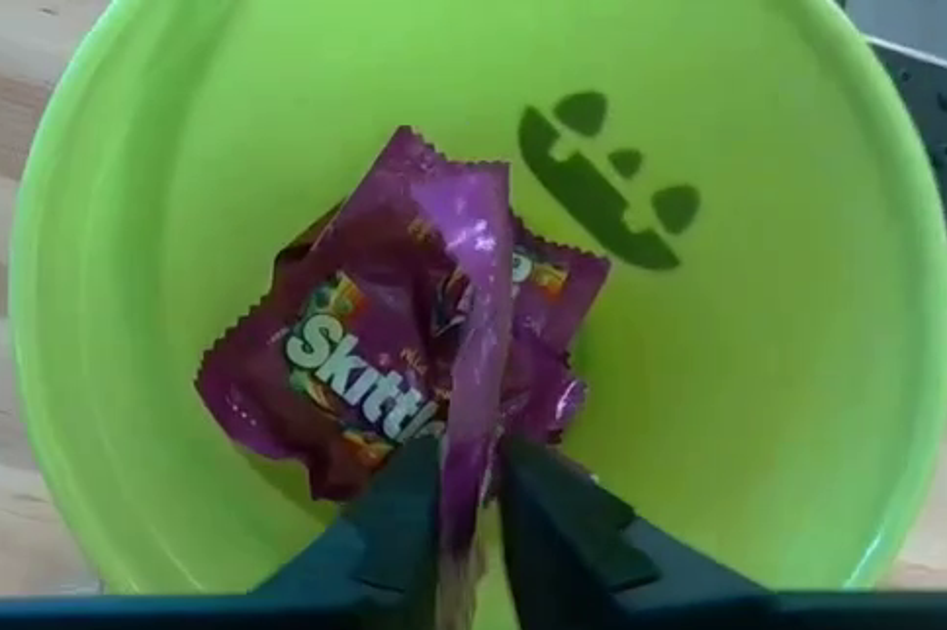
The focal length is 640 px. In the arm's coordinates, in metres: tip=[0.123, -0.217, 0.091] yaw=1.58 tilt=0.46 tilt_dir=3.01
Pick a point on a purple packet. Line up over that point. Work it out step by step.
Purple packet: at (404, 353)
Where the gripper would land: (421, 439)
Gap right in the image ≈ -0.011 m
Gap up in the image ≈ 0.020 m
Image right, in the arm's axes = (cos(yaw), sin(yaw)) = (cos(1.58), sin(1.58)) = (-0.009, 1.000)
Image up, in the arm's axes = (-sin(yaw), cos(yaw)) = (-1.000, -0.009)
Move = gap right * image right + gap up * image up = -0.011 * (-0.009, 1.000) + 0.020 * (-1.000, -0.009) = (-0.020, -0.011) m
Target = tip + move = (0.123, -0.217) + (-0.020, -0.011) = (0.103, -0.228) m
Length of the move = sqrt((-0.020)^2 + (-0.011)^2) = 0.023 m
Lined up to begin with (within 0.02 m)? 0.023 >= 0.02, so no
